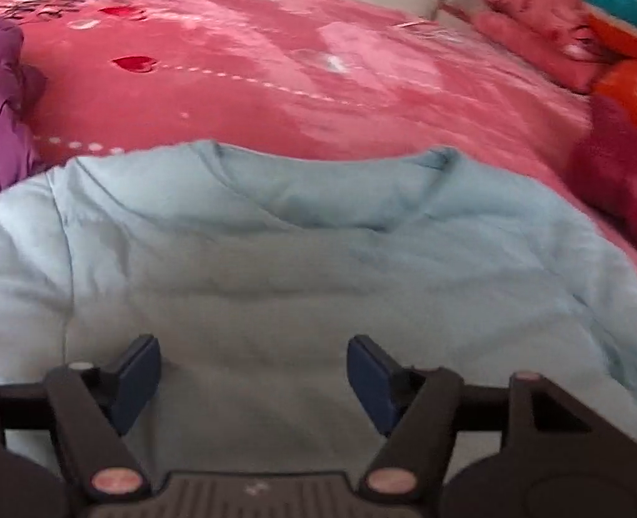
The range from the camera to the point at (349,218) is 25.9 centimeters.
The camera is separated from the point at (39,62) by 39.1 centimeters.
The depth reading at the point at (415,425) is 7.9 centimeters.
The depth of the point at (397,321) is 21.7 centimeters.
